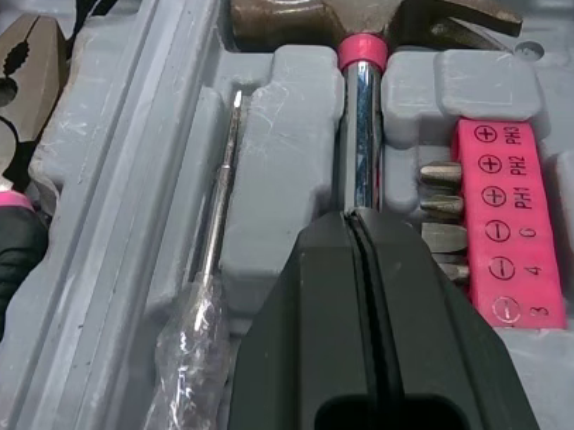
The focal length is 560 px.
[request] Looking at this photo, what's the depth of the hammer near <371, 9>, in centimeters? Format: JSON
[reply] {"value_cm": 13.5}
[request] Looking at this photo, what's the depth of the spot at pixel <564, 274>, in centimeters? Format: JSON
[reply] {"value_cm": 10.2}
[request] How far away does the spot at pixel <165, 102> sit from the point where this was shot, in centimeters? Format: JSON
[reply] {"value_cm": 12.5}
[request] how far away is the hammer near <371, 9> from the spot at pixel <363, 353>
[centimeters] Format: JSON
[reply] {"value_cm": 10.0}
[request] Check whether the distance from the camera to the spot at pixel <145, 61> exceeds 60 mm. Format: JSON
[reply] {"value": true}
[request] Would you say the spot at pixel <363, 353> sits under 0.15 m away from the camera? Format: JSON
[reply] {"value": true}
